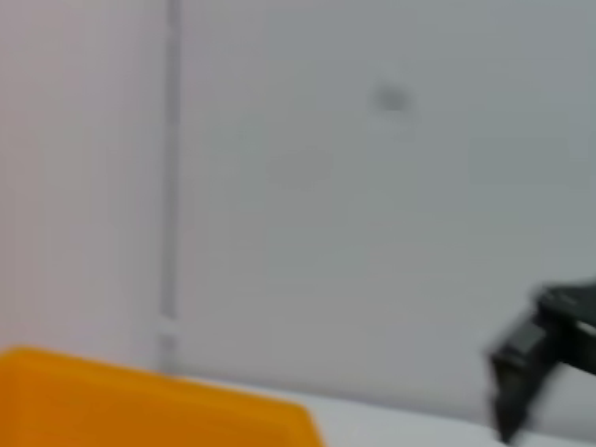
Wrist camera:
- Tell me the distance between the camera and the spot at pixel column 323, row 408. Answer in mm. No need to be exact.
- 829 millimetres
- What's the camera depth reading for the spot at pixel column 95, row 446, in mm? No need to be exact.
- 546 millimetres
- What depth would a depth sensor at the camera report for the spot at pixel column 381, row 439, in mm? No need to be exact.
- 768 millimetres
